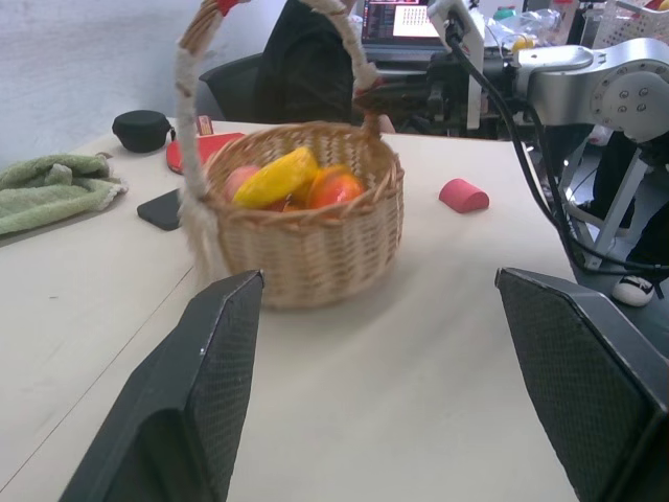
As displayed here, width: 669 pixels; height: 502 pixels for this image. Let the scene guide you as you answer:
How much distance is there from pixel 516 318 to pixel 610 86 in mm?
286

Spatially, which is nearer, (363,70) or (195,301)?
(195,301)

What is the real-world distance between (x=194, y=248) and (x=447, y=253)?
257mm

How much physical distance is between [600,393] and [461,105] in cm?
29.0

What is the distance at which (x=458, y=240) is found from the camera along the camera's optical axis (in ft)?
1.53

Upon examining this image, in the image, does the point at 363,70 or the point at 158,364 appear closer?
the point at 158,364

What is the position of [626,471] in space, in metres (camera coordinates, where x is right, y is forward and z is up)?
(0.044, 0.061, -0.033)

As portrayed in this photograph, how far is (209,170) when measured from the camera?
0.37 metres

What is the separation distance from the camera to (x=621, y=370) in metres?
0.06

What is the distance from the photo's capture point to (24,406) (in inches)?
11.68

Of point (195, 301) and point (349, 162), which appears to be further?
point (349, 162)

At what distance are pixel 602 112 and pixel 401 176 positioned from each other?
0.508ft

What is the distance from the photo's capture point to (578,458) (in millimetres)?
70

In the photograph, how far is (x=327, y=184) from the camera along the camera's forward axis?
0.37 meters

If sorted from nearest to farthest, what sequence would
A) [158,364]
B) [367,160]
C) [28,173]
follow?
1. [158,364]
2. [367,160]
3. [28,173]

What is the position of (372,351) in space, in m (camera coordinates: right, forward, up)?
(0.030, 0.324, -0.078)

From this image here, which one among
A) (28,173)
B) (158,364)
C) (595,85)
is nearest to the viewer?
(158,364)

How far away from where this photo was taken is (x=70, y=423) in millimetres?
284

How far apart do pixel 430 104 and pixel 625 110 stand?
0.463ft

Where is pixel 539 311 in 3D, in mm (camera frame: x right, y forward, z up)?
(41, 83, -12)

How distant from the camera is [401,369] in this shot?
0.31 metres

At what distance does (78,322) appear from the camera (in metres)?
0.37

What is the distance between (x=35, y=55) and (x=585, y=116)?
753 mm
